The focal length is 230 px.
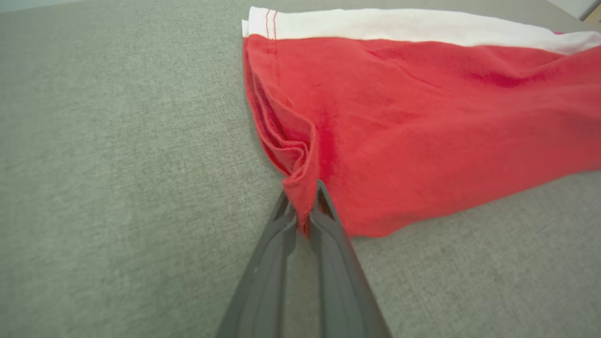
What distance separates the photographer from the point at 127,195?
94 mm

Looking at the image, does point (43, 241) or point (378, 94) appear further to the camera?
point (378, 94)

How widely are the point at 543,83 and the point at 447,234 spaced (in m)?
0.135

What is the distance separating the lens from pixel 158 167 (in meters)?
0.101

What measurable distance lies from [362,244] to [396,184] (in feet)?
0.098

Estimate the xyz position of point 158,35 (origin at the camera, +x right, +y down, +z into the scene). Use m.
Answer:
(-0.096, -0.087, 0.153)

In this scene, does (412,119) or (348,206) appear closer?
(348,206)

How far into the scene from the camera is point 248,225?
9.4 cm

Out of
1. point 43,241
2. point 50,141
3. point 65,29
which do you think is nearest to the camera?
point 43,241

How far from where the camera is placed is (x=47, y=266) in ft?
0.256

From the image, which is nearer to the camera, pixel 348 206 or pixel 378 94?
pixel 348 206

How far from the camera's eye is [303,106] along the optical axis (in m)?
0.118

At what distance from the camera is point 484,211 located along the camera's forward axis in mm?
113

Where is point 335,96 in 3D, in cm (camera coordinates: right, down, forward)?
(1.9, -3.5, 12.1)

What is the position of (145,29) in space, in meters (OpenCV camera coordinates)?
(-0.108, -0.094, 0.158)

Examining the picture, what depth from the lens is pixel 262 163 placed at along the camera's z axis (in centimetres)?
10.8

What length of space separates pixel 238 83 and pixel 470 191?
134 millimetres

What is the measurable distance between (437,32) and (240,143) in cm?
15.4

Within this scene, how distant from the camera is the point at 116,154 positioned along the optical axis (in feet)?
0.337

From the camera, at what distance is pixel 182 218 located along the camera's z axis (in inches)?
3.62

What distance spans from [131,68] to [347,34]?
0.436ft

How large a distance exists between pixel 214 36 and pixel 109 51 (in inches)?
2.62

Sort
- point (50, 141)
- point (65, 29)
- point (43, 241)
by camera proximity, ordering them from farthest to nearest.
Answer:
1. point (65, 29)
2. point (50, 141)
3. point (43, 241)
